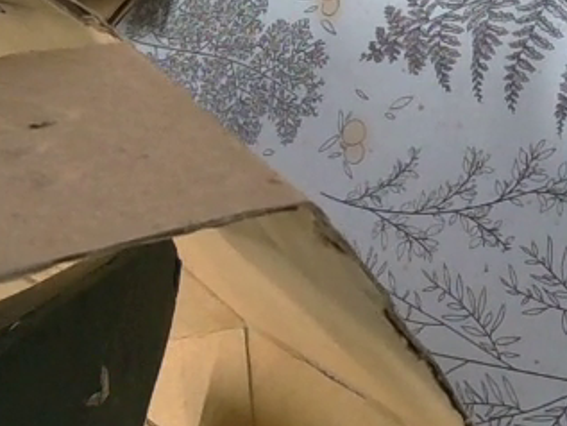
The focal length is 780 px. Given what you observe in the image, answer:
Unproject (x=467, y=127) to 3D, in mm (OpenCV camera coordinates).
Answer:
(60, -28, 247)

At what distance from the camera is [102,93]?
10.4cm

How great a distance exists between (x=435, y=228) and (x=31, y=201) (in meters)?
0.18

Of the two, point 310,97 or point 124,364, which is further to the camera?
point 310,97

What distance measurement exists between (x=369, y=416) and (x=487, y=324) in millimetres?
53

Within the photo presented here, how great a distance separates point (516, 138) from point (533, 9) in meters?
0.04

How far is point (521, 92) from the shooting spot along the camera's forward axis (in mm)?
234

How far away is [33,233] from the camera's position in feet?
0.26

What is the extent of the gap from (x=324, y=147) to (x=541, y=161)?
8.6cm

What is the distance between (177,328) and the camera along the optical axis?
0.31 m

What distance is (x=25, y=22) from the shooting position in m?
0.14

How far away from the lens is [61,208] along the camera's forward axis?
3.23 inches

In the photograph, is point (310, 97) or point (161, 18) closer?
point (310, 97)

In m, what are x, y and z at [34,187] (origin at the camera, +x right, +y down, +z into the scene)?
(-0.025, -0.003, 0.085)

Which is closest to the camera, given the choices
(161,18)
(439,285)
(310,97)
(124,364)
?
(124,364)

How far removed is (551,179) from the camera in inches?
8.86

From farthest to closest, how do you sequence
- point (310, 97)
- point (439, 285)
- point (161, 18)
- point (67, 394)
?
point (161, 18), point (310, 97), point (439, 285), point (67, 394)

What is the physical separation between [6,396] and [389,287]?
179 mm

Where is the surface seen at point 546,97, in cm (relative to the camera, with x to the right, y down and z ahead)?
(8.1, -3.5, 22.9)

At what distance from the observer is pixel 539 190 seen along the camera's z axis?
228 millimetres

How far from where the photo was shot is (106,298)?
121 millimetres

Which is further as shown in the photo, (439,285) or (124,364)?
(439,285)

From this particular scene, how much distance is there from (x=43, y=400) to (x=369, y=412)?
0.17 m
